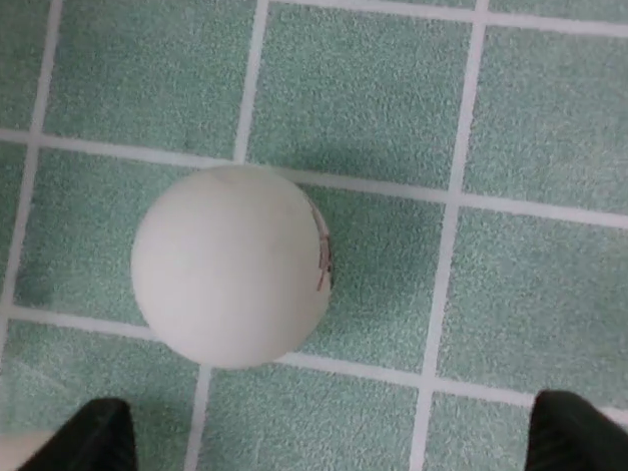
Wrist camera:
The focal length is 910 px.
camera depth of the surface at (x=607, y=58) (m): 0.192
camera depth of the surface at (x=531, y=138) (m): 0.193
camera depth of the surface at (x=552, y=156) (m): 0.192
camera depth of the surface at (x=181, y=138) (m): 0.202
